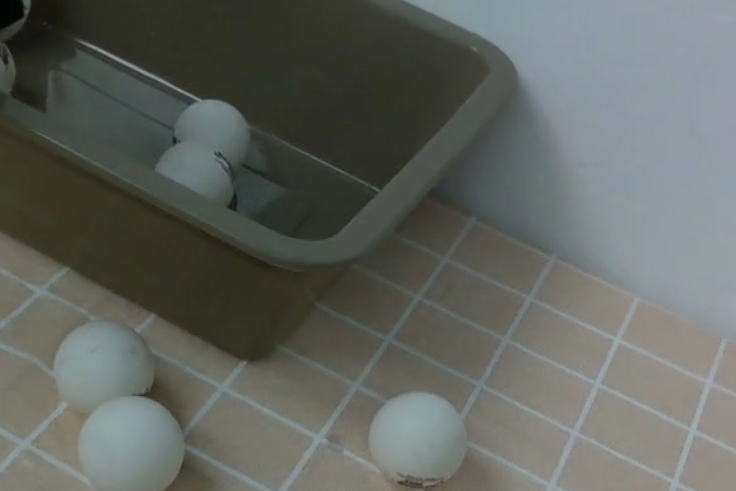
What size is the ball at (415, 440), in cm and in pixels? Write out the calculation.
Real size ≈ 3.9 cm
Opposite edges: (368, 440), (466, 440)
Apparent size = 466 - 368 = 98 px
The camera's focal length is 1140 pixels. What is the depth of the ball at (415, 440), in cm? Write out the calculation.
Distance from the camera = focal length * real size / apparent size = 1140 * 3.9 / 98 = 45.4 cm
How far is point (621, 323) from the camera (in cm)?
58.9
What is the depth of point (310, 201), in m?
0.60
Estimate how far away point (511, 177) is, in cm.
61.5
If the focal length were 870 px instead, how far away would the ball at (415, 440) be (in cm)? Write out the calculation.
Distance from the camera = focal length * real size / apparent size = 870 * 3.9 / 98 = 34.6 cm
